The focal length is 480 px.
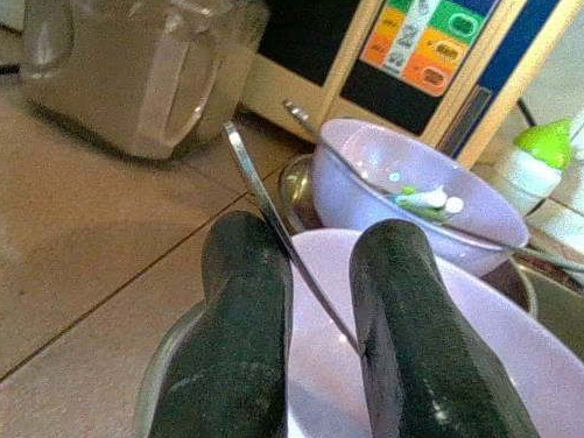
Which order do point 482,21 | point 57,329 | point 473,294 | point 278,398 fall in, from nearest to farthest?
point 278,398, point 57,329, point 473,294, point 482,21

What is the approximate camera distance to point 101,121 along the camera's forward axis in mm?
273

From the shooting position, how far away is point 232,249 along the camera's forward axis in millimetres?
92

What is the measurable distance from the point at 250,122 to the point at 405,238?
318 mm

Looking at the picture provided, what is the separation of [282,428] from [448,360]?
0.078 ft

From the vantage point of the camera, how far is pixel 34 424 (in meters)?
0.147

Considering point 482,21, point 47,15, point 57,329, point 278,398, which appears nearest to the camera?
point 278,398

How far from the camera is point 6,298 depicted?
0.181 metres

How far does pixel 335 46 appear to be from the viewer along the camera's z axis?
347mm

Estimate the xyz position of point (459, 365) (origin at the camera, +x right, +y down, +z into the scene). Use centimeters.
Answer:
(2.2, 1.9, 6.1)

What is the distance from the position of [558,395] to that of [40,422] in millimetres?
185

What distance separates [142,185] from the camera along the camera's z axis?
278 millimetres

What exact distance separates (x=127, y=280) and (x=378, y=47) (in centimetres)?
23.8

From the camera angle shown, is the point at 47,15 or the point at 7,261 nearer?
the point at 7,261

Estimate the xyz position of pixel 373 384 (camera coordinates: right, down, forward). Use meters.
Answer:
(0.013, 0.027, 0.077)

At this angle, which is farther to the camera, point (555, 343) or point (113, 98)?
point (113, 98)

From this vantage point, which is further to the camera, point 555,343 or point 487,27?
point 487,27

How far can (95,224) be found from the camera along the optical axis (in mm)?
235

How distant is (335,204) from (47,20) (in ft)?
0.606

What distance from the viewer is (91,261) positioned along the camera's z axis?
0.214 m

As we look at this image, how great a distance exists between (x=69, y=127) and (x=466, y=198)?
0.264 m

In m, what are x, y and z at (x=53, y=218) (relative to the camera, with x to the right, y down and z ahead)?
(-0.116, 0.000, 0.227)

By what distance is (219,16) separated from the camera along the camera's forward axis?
25.3 cm
